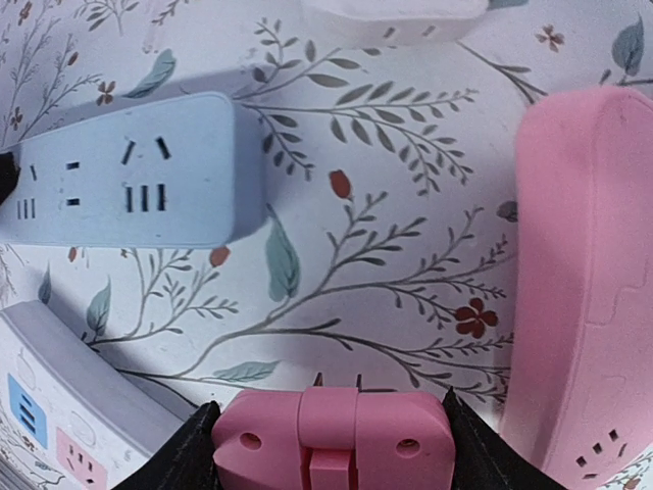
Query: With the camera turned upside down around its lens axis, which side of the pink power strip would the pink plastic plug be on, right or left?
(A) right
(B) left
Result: (A) right
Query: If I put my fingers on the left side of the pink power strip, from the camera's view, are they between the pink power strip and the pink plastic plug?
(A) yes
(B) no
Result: (A) yes
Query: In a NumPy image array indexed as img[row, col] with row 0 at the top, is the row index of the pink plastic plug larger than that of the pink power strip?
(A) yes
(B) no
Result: (A) yes
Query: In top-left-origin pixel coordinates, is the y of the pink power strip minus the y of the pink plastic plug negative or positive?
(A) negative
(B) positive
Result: (A) negative
